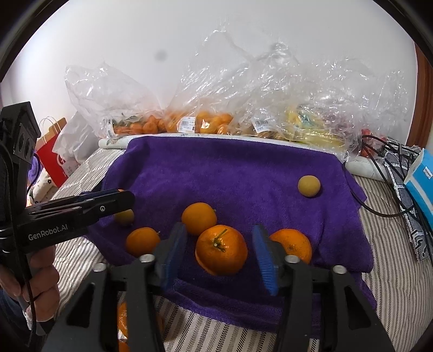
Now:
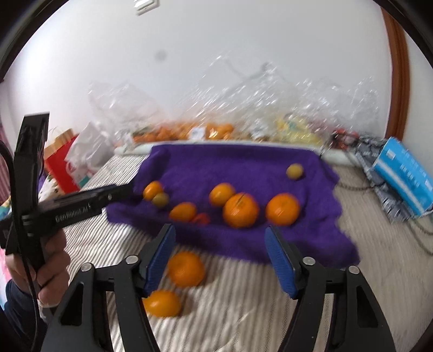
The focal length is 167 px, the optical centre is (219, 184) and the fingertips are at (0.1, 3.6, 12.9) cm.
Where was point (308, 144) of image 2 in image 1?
[328, 147]
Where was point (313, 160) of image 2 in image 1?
[335, 170]
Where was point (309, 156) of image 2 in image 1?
[330, 163]
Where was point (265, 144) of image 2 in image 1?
[270, 142]
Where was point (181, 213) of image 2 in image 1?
[140, 241]
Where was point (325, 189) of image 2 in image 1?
[349, 214]
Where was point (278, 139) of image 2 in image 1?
[288, 136]
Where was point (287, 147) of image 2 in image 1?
[300, 147]
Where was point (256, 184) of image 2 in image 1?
[255, 197]
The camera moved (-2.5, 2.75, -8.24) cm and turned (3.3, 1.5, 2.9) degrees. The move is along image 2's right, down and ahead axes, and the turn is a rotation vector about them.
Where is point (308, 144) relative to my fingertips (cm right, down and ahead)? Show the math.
In image 1: (328, 147)
Lens distortion: too large to triangulate
Depth by eye ≈ 29.4 cm
Right of the camera ≈ 17.9 cm
Down from the camera ≈ -7.9 cm
Offset = (right, down, depth) - fingertips = (17.9, -7.9, 29.4) - (0.1, 3.6, 12.9) = (17.8, -11.5, 16.5) cm
Would the fingertips close on that exact spot? no
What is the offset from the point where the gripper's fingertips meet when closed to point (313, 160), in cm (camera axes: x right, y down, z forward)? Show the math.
In image 1: (335, 170)
Lens distortion: too large to triangulate
Depth by eye ≈ 26.6 cm
Right of the camera ≈ 17.0 cm
Down from the camera ≈ -4.2 cm
Offset = (right, down, depth) - fingertips = (17.0, -4.2, 26.6) - (0.1, 3.6, 12.9) = (16.9, -7.8, 13.7) cm
Would the fingertips close on that exact spot? no
